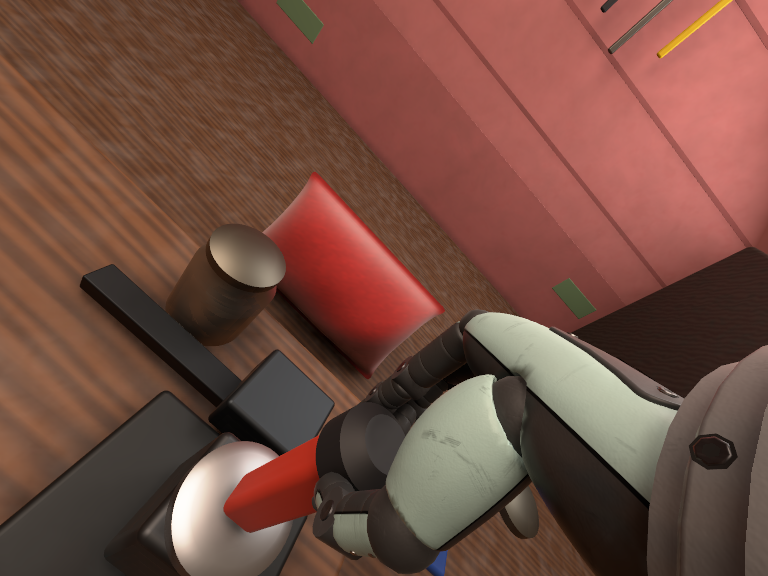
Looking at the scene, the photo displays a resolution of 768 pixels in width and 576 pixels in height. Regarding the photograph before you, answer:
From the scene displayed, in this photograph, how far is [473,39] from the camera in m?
1.421

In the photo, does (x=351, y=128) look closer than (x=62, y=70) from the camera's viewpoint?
No

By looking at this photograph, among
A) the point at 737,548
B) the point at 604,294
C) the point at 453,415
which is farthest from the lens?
the point at 604,294

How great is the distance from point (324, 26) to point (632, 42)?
1286mm

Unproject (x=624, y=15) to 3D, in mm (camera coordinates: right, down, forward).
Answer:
(895, -1014, 1251)

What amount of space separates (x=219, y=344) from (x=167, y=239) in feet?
0.504

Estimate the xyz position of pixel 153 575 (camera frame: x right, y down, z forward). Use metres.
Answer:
(-0.134, 0.167, 0.196)

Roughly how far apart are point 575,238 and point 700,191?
48.7cm

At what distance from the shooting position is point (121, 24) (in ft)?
3.082

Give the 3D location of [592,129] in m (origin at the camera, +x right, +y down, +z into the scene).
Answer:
(0.891, -0.677, 1.436)

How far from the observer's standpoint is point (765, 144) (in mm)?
1293

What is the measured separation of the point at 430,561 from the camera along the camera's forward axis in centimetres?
7.5

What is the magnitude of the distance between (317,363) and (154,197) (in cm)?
53.9

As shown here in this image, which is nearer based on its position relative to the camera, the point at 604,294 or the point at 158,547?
the point at 158,547

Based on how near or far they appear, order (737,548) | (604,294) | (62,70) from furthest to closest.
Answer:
(604,294) > (62,70) > (737,548)

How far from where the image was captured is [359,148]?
165.3 cm

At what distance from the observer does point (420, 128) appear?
163.8cm

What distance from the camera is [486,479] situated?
0.223 ft

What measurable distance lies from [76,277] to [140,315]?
0.075 meters

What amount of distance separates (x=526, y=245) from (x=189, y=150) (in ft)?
4.987

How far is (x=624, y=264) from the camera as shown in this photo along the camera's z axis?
1.639m

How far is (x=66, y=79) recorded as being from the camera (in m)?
0.717

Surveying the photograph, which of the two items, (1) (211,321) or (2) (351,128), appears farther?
(2) (351,128)
